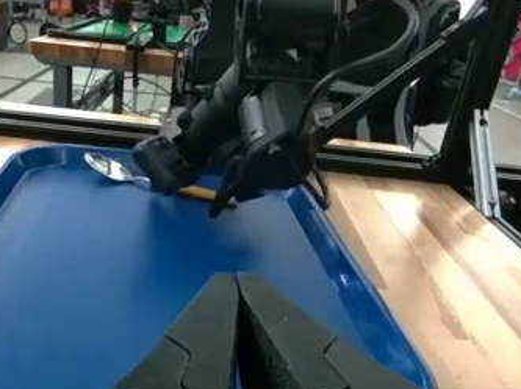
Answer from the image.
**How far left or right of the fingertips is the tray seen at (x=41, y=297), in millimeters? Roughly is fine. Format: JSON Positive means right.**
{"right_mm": -125}

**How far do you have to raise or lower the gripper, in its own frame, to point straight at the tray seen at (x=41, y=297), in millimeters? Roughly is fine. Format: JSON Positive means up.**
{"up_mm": -138}

